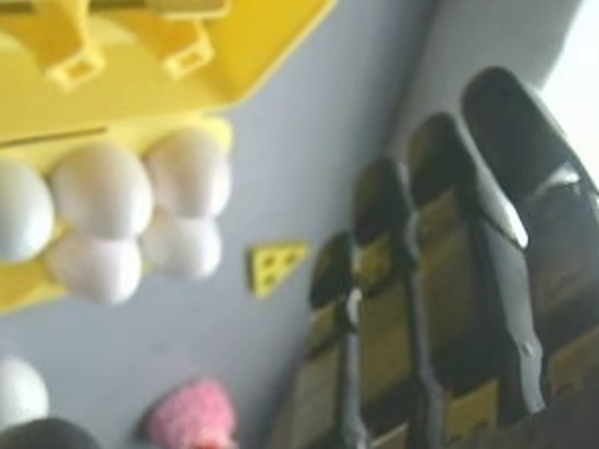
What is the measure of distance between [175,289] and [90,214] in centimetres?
15.3

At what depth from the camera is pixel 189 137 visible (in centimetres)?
30.0

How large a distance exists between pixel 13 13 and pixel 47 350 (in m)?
0.208

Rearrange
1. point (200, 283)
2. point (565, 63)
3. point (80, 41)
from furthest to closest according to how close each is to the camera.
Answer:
1. point (200, 283)
2. point (565, 63)
3. point (80, 41)

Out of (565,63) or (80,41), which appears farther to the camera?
(565,63)

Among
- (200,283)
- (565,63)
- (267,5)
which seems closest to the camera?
(267,5)

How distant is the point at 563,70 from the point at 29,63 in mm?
251

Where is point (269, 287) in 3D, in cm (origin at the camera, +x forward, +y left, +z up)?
(47.5, 2.2, -4.5)

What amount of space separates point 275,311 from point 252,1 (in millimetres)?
296

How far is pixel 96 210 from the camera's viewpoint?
0.893 feet

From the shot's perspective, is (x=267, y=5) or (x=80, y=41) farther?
(x=267, y=5)

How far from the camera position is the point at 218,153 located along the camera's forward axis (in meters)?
0.305

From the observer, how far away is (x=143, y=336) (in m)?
0.429

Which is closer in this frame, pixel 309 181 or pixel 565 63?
pixel 565 63

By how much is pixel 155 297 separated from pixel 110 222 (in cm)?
14.6

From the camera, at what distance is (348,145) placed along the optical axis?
0.439 meters

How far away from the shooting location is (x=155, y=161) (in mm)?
298

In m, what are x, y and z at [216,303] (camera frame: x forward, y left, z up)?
(0.458, 0.058, -0.055)

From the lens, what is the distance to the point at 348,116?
41.9 centimetres

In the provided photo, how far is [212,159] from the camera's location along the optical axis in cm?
30.1

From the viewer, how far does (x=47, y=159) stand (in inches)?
10.61

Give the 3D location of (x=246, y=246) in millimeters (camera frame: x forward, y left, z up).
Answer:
(437, 34, -15)

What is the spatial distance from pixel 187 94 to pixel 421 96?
197mm
